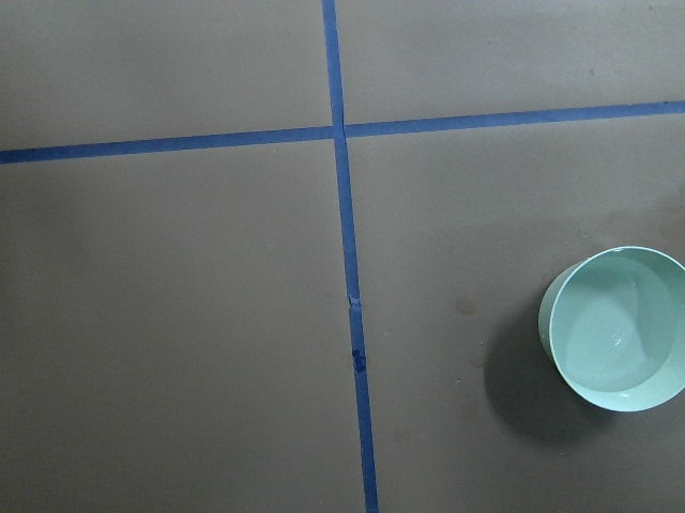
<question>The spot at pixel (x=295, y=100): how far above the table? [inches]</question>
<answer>0.0 inches</answer>
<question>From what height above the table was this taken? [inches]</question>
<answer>15.3 inches</answer>
